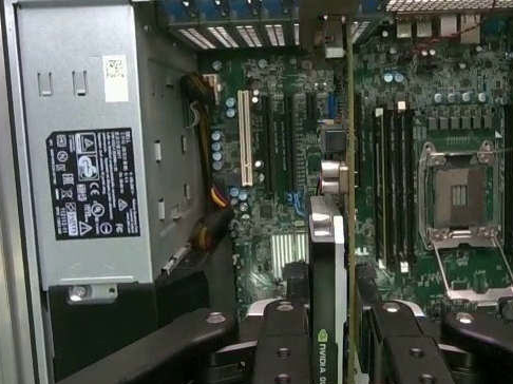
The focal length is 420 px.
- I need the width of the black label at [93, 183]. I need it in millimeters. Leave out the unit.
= 50
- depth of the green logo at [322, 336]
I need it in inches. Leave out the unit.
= 5.1
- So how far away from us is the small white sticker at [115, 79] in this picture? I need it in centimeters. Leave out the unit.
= 23.6
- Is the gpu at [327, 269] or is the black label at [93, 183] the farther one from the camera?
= black label
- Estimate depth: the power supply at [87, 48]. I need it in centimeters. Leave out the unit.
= 23.4
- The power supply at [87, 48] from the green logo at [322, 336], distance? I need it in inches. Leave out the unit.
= 8.0
